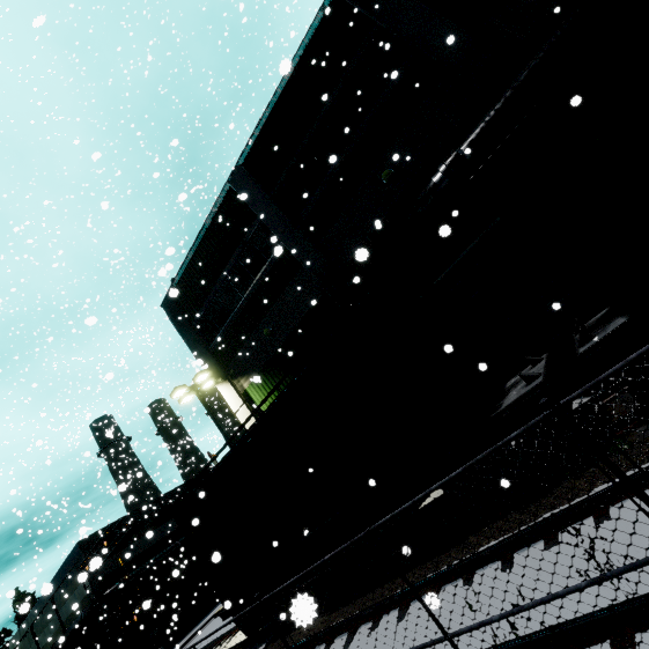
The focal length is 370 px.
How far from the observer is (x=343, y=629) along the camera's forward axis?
774 cm

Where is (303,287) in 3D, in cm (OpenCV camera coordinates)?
(-92, -157, 1535)

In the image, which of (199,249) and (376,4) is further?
(199,249)

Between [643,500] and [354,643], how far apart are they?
271 inches

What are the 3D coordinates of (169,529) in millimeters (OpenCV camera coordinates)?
(-14815, 19361, 34533)

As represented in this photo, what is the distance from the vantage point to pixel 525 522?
263 inches

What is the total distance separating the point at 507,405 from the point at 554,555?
2.58 metres

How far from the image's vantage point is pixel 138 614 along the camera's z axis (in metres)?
28.8

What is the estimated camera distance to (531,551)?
5.54 metres

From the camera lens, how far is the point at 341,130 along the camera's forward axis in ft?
45.5

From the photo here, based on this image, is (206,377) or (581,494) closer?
(581,494)

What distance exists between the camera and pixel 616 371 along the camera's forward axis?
249cm

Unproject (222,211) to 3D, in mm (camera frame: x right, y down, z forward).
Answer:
(-4871, -5398, 17251)

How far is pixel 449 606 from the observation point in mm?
5843

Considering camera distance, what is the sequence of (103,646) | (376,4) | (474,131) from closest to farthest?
1. (474,131)
2. (376,4)
3. (103,646)

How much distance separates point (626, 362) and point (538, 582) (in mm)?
3939

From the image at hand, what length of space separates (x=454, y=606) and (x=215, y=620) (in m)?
28.9

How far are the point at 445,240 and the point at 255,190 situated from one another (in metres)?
8.41

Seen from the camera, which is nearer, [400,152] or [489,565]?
[489,565]

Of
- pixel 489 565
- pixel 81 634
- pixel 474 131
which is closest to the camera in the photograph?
pixel 489 565

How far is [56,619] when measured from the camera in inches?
1326

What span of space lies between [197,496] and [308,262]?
921 centimetres

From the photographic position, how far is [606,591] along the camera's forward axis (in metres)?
3.99
